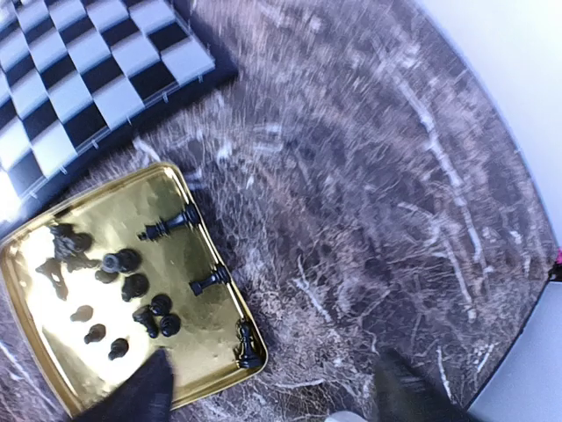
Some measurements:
Need depth of the surface at [174, 206] from the camera. (in cm) Answer in a sentence. The surface at [174, 206] sits 21.6 centimetres from the camera.
Any idea how far the surface at [398, 298] is from the surface at [96, 265]? (in cm) Answer in a sentence. distance from the surface at [398, 298] to the surface at [96, 265] is roughly 25.5 centimetres
Give me the depth of the surface at [398, 298]. (in cm) Answer in a sentence. From the lens, the surface at [398, 298] is about 24.9 centimetres away.
What depth would a depth sensor at the camera report for the surface at [400, 184]? (in cm) Answer in a sentence. In camera coordinates, the surface at [400, 184] has a depth of 26.0 centimetres.
Camera-to-surface at [96, 265] range? (in cm) Answer in a sentence. The distance between the lens and the surface at [96, 265] is 19.9 centimetres.
Check whether the distance from the camera to the surface at [452, 275] exceeds 40 centimetres. (yes/no) No.
Tell me how far into the scene the surface at [395, 120] sits, measured from the camera. (in cm) Answer in a sentence. In this image, the depth of the surface at [395, 120] is roughly 26.6 centimetres.
What's the camera depth reading for the surface at [272, 385]? (in cm) Answer in a sentence. The distance between the lens and the surface at [272, 385] is 21.8 centimetres.
